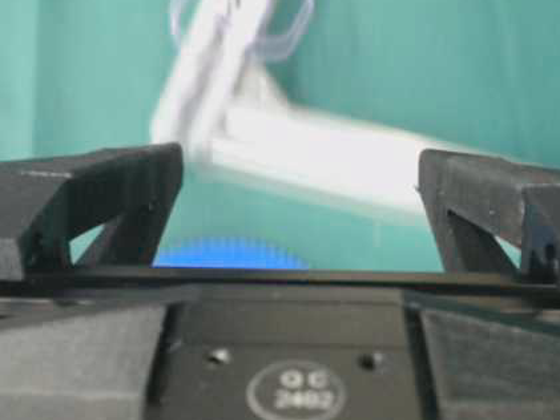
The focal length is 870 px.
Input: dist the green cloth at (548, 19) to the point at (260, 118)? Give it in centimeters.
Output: about 14.8 centimeters
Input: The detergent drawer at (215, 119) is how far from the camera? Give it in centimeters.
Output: not found
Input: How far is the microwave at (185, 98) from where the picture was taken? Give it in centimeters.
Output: microwave not found
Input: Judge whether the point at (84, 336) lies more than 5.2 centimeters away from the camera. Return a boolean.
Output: true
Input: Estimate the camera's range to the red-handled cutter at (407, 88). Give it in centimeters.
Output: not visible
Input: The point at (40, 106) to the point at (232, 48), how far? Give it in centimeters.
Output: about 9.0 centimeters
